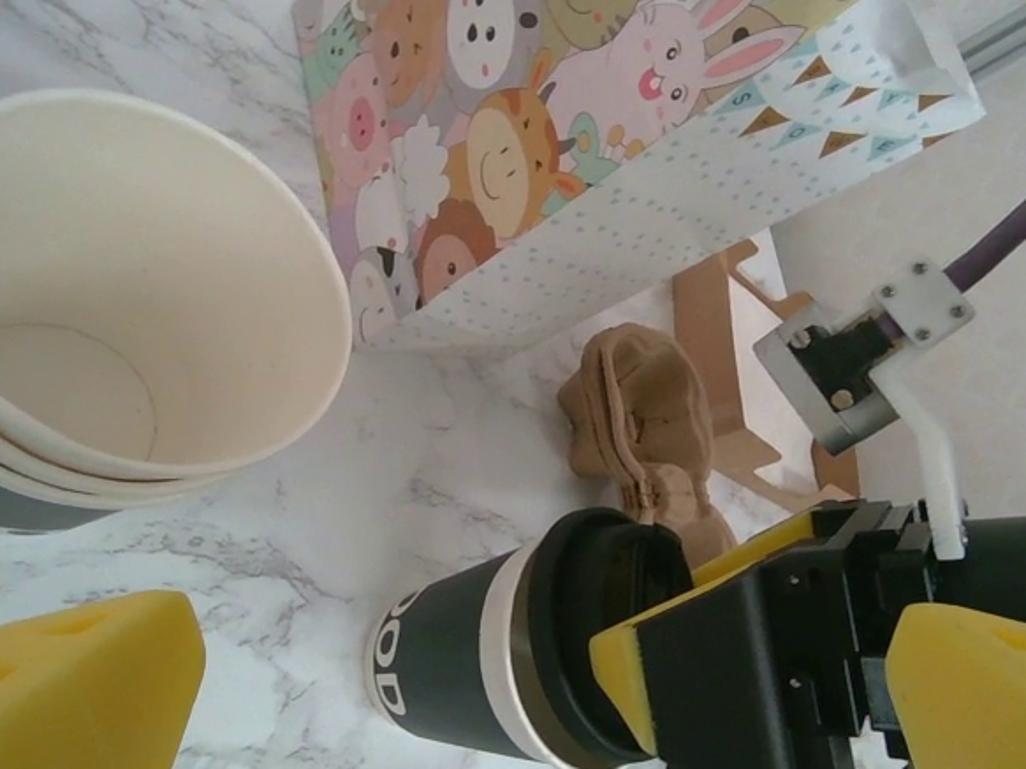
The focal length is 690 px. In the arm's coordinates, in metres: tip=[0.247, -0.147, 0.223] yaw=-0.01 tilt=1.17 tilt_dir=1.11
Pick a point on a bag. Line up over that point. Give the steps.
Bag: at (532, 162)
Where the gripper would land: (98, 700)
Error right in the picture ≈ 0.060 m
Error up in the picture ≈ 0.187 m
Picture right, in the arm's axes = (cos(yaw), sin(yaw)) = (cos(-0.01), sin(-0.01)) = (1.000, -0.010)
Picture up, in the arm's axes = (-sin(yaw), cos(yaw)) = (0.010, 1.000)
Move = error right × picture right + error up × picture up = 0.060 × (1.000, -0.010) + 0.187 × (0.010, 1.000) = (0.062, 0.186) m
New position = tip + move = (0.247, -0.147) + (0.062, 0.186) = (0.309, 0.039) m
Distance to move = √(0.062² + 0.186²) = 0.196 m
Lined up before the move (within 0.02 m)? 0.196 ≥ 0.02, so no
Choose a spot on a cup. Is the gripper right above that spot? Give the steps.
Cup: at (164, 317)
Where the gripper would land: (98, 700)
Error right in the picture ≈ -0.029 m (as if seen from straight overhead; perspective puts the point's pixel right of the landing spot)
Error up in the picture ≈ 0.108 m
Picture right, in the arm's axes = (cos(yaw), sin(yaw)) = (cos(-0.01), sin(-0.01)) = (1.000, -0.010)
Picture up, in the arm's axes = (-sin(yaw), cos(yaw)) = (0.010, 1.000)
Move = error right × picture right + error up × picture up = -0.029 × (1.000, -0.010) + 0.108 × (0.010, 1.000) = (-0.028, 0.108) m
New position = tip + move = (0.247, -0.147) + (-0.028, 0.108) = (0.219, -0.039) m
Distance to move = √((-0.028)² + 0.108²) = 0.112 m
Lined up (within 0.02 m)? 0.112 ≥ 0.02, so no
